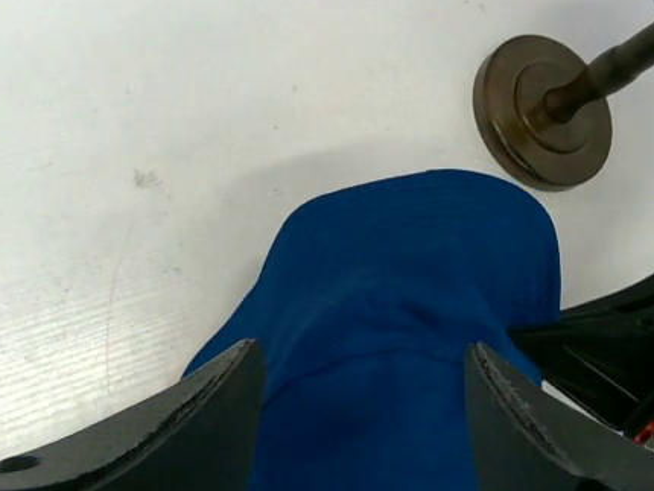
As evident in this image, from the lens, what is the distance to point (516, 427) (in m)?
0.09

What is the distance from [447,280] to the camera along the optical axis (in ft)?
0.85

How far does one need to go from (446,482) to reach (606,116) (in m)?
0.49

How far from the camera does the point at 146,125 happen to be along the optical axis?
44.6 centimetres

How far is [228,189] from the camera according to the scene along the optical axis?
456 mm

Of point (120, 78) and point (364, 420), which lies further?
point (120, 78)

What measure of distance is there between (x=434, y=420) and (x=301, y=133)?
1.042 ft

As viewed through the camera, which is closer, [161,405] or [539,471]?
[539,471]

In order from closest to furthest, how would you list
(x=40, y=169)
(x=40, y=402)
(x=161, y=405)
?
(x=161, y=405), (x=40, y=402), (x=40, y=169)

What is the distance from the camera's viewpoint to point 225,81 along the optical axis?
1.558 ft

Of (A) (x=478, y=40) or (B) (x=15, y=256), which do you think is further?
(A) (x=478, y=40)

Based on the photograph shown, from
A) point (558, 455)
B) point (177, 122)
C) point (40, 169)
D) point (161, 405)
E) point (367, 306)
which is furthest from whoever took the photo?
point (177, 122)

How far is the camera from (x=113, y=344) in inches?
15.90

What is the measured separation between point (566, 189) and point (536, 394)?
506mm

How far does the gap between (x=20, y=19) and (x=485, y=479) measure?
446 millimetres

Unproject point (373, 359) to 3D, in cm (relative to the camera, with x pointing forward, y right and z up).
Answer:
(22.0, 1.7, -4.2)

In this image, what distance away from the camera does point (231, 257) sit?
0.44 metres

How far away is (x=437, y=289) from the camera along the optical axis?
0.824 ft

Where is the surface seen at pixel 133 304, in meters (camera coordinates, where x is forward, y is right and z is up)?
(0.414, -0.129, -0.040)

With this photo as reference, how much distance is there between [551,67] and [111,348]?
0.46m

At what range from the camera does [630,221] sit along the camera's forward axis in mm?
593

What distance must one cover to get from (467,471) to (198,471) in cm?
14.7

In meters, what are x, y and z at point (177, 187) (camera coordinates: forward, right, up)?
(0.443, -0.106, 0.041)
